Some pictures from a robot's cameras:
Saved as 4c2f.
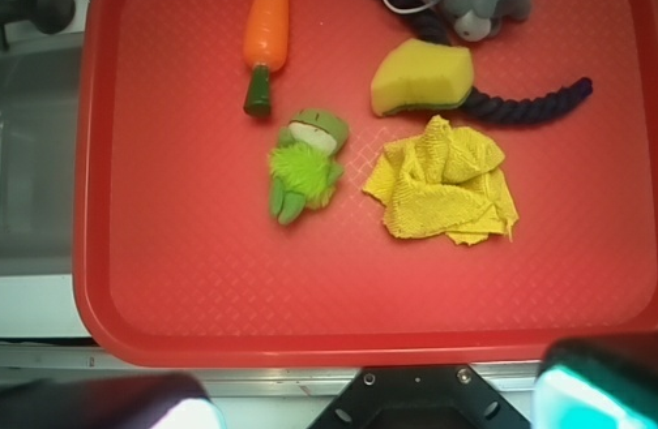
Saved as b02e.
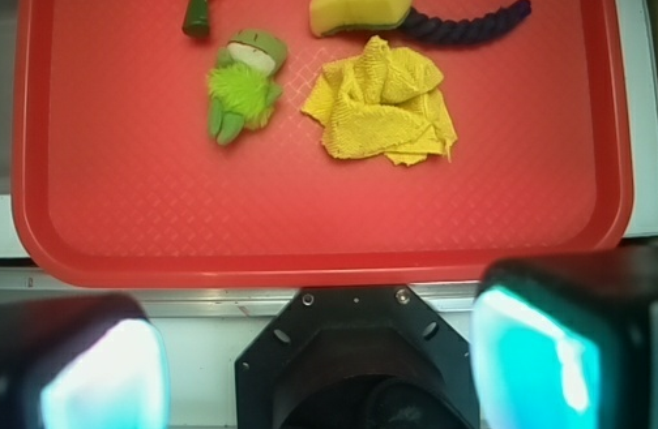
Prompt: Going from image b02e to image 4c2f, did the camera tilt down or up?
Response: up

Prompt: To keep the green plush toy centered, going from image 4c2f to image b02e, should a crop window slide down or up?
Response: up

